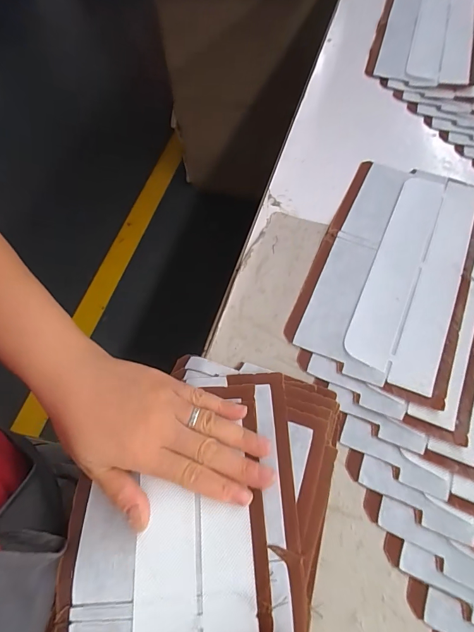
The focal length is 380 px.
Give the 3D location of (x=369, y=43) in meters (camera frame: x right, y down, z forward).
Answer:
(0.162, -0.334, 0.478)

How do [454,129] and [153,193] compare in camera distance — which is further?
[153,193]

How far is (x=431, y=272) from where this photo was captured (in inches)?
12.58

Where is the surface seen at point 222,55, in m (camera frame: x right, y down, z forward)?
(-0.041, -0.708, 1.054)

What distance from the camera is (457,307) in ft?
0.99

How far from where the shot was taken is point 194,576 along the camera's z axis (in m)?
0.21

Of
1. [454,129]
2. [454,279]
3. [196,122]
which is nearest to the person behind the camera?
[454,279]

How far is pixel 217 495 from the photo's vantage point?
22.9 centimetres

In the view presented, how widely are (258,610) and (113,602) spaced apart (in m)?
0.08

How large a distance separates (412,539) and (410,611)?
0.04 metres

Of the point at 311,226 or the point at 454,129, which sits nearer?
the point at 311,226

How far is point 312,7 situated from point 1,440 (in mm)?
942

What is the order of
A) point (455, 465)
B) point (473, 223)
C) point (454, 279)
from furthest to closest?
point (473, 223) → point (454, 279) → point (455, 465)

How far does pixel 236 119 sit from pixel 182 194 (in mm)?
383

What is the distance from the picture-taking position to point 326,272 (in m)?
0.33

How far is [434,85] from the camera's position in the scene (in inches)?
17.21

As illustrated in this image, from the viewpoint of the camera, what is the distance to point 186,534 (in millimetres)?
225

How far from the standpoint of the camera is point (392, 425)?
261 mm

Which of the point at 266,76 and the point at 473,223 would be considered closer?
the point at 473,223

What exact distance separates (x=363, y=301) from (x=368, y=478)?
137 mm

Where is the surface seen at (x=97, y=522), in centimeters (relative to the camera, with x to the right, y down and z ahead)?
(-8.8, 13.1, 23.0)

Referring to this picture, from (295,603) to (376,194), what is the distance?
33.6 cm

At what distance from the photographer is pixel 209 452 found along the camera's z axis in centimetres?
23.4
